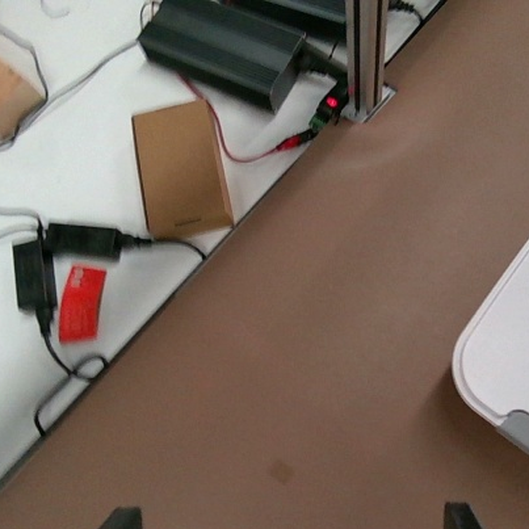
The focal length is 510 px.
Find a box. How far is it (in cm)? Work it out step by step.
Pixel: (176, 147)
Opposite edges: (140, 178), (220, 163)
Span in pixels = √((220 − 140)² + (178 − 163)²) = 81 px
True span ≈ 12.0 cm
Depth = focal length × true span / span in pixels = 510 × 12.0 / 81 = 75.6 cm
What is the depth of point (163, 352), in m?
0.728
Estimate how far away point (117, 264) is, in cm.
75.6
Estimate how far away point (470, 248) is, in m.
0.738
